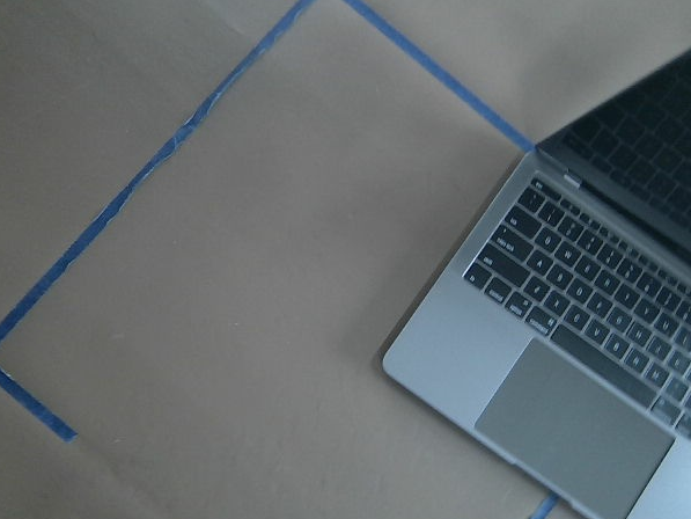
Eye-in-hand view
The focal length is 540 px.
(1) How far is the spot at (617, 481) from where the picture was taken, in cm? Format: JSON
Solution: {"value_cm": 41.2}
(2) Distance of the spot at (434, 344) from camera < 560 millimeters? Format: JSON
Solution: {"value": true}
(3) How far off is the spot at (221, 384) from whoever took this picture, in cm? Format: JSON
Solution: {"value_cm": 40.1}
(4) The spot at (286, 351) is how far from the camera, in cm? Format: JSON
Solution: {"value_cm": 40.7}
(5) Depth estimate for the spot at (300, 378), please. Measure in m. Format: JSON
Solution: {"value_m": 0.406}
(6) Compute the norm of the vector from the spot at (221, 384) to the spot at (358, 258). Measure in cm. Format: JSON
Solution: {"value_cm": 14.0}
